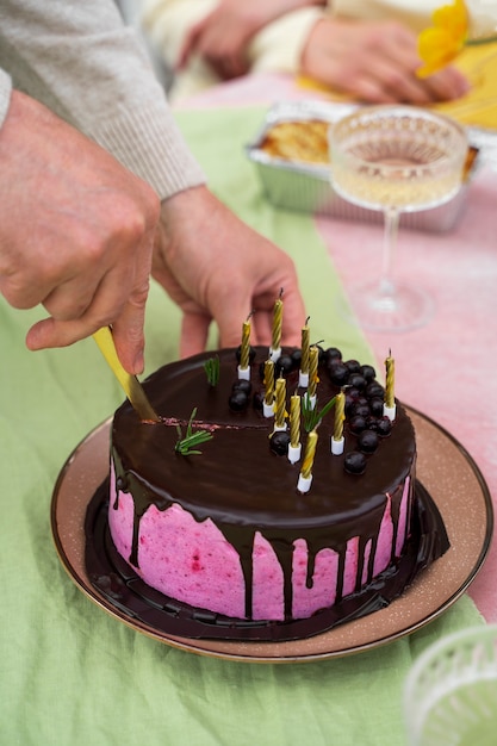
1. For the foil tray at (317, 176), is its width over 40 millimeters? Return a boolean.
true
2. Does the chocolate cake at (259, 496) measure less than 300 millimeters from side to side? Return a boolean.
true
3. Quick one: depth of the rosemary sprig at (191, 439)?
830 millimeters
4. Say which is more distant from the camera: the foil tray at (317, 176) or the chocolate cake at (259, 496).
the foil tray
